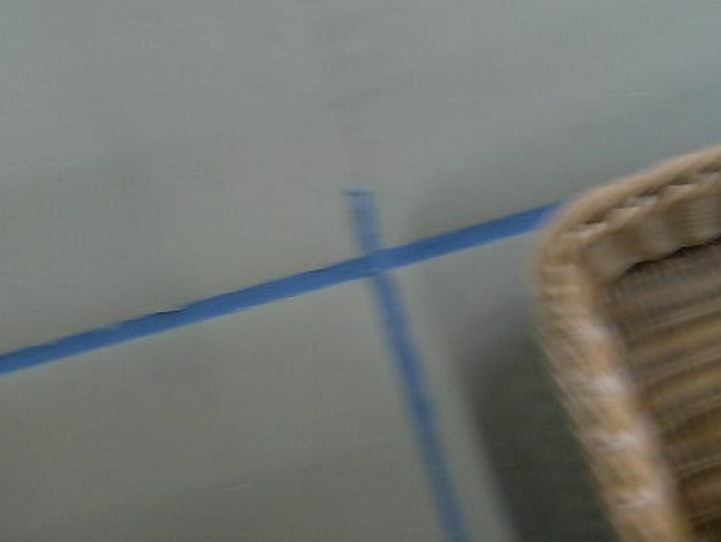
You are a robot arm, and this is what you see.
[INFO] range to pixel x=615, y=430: 26.7 centimeters.
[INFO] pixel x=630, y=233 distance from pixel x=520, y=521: 14.1 centimeters.
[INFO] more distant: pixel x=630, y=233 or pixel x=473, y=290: Pixel x=473, y=290.
